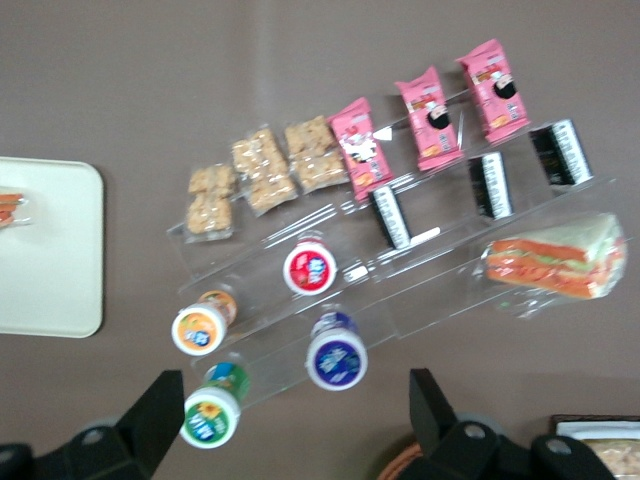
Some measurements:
Of point 15,137 and the green gum at 210,418, the shallower in depth is the green gum at 210,418.
Of point 100,456 and point 570,423, the shallower in depth is point 100,456.
The z-distance from the camera to point 66,326 is 59.2 cm.
